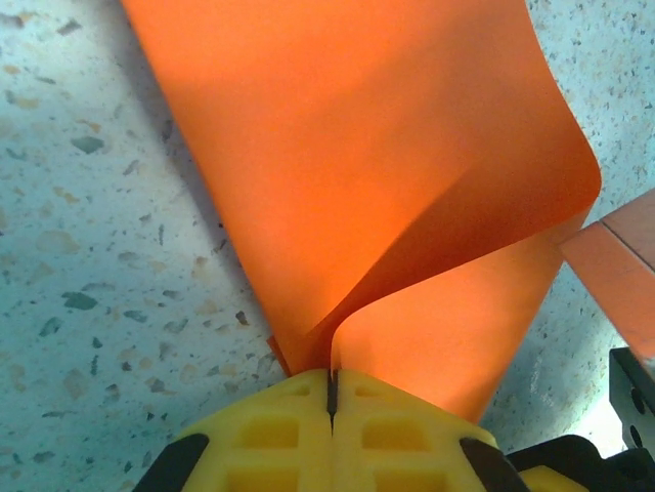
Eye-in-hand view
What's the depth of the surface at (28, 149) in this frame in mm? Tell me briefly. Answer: The camera is separated from the surface at (28, 149) by 62 mm.
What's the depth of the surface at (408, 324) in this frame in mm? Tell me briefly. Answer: The camera is separated from the surface at (408, 324) by 101 mm.
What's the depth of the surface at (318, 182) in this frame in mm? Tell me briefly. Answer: The camera is separated from the surface at (318, 182) by 85 mm.
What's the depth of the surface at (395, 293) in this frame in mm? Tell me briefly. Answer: The camera is separated from the surface at (395, 293) by 98 mm.
